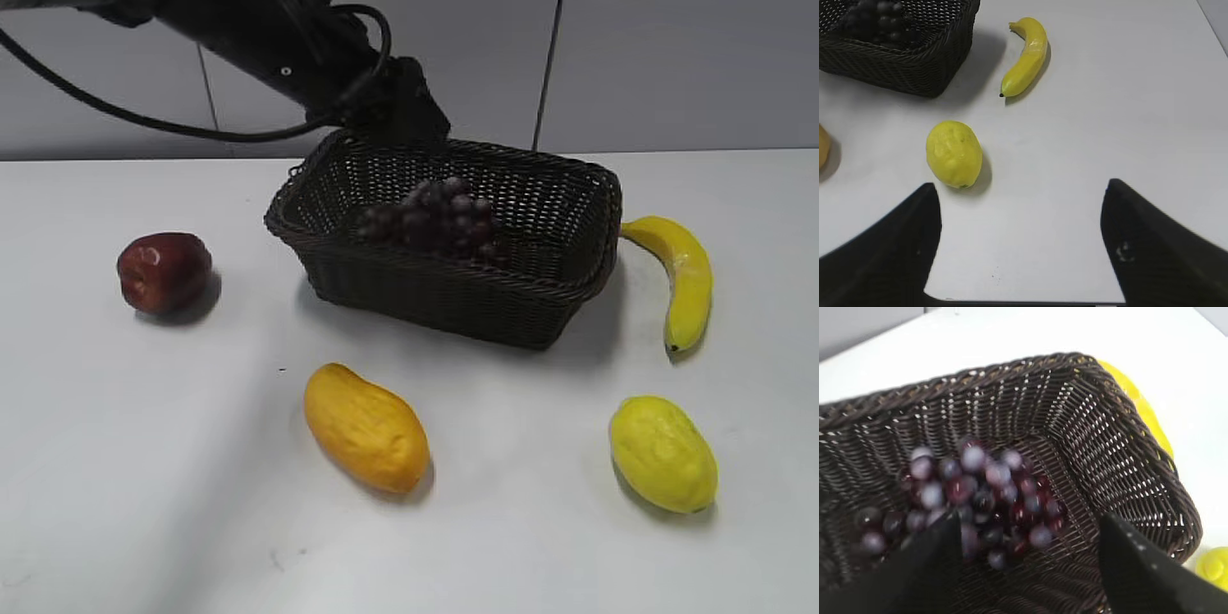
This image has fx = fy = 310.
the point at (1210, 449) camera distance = 42.3 cm
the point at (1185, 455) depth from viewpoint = 40.6 cm
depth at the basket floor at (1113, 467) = 29.9 cm
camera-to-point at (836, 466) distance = 24.7 cm
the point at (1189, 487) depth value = 38.8 cm
